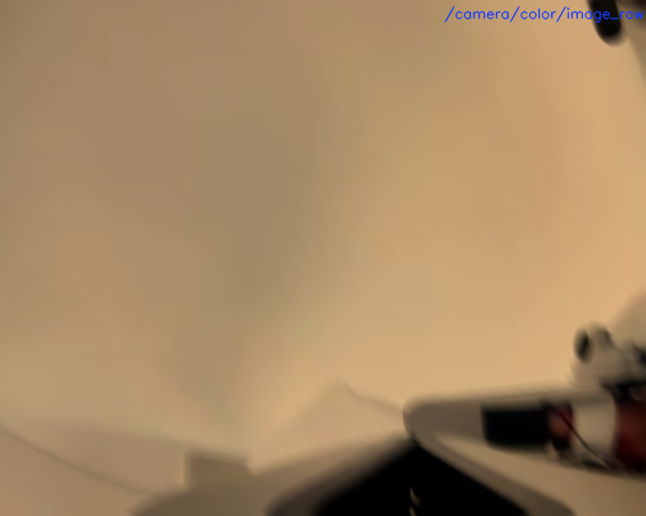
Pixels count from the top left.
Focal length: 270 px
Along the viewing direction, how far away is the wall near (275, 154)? 0.246 meters
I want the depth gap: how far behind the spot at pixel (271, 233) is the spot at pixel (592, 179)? 0.182 meters
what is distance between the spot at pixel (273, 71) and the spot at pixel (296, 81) 0.023 meters
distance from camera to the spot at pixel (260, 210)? 0.245 meters
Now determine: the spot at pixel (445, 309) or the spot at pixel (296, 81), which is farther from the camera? the spot at pixel (445, 309)
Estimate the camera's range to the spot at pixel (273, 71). 0.239 meters
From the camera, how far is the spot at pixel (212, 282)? 0.236 meters
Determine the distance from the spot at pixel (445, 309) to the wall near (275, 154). 0.258 meters
